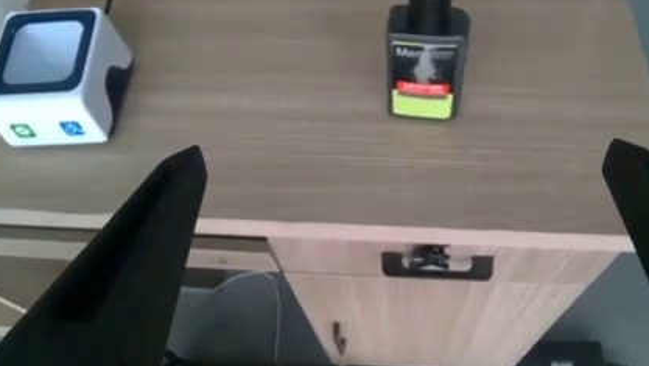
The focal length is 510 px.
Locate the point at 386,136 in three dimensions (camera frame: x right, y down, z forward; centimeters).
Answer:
(5.7, -4.2, 45.8)

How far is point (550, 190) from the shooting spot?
416mm

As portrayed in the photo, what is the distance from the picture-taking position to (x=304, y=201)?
430 mm

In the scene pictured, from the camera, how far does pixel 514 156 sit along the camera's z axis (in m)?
0.435

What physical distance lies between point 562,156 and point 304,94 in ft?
0.802

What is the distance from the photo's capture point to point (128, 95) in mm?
513

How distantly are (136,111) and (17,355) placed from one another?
46.1 cm

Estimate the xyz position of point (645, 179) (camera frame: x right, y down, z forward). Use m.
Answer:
(0.068, -0.001, 0.103)

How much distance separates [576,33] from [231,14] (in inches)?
14.48

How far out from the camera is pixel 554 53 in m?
0.494

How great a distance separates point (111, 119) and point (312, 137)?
191mm

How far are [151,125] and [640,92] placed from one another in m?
0.465

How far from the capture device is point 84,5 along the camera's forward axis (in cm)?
59.6

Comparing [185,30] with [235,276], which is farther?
[235,276]

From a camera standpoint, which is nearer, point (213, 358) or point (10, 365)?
point (10, 365)

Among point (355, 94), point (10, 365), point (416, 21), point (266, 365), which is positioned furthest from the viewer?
point (266, 365)

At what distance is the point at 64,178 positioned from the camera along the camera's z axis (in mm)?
464

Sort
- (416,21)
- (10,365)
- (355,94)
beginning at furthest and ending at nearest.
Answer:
(355,94), (416,21), (10,365)

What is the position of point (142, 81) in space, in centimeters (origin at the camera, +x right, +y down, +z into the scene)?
(-18.1, -10.1, 52.2)

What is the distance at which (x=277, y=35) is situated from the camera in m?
0.543

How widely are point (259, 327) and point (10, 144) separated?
26.79 inches

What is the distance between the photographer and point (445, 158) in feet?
1.445

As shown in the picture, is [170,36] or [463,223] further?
[170,36]
